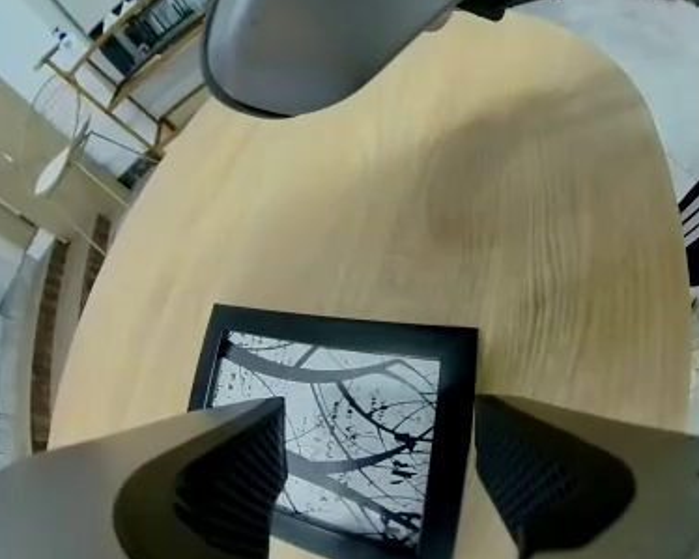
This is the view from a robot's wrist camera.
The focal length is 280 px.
[request] What's the distance from my viewpoint to the surface at (279, 253)? No need to be exact.
[reply] Around 188 mm
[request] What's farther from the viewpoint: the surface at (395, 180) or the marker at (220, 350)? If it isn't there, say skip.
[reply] skip
[request] Report the depth value at the table at (535, 214). No need to be exact. If it isn't there, say skip.
[reply] Around 132 mm
[request] What's the range from the camera to the surface at (393, 329)? No need to be exact.
[reply] Around 141 mm
